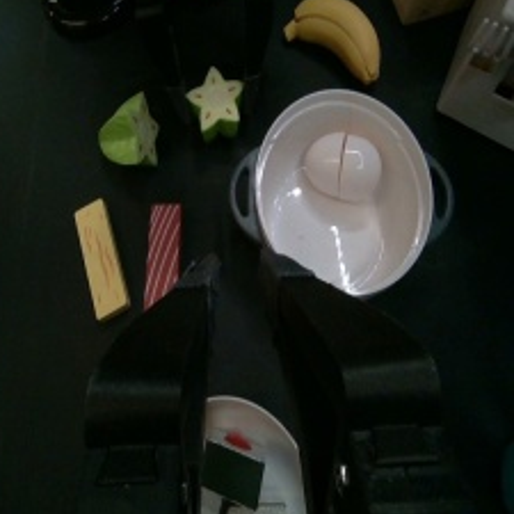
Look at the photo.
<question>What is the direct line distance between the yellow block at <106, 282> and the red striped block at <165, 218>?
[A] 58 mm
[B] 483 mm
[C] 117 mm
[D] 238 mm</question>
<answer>A</answer>
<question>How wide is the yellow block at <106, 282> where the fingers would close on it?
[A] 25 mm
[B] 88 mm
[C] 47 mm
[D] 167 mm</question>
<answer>A</answer>
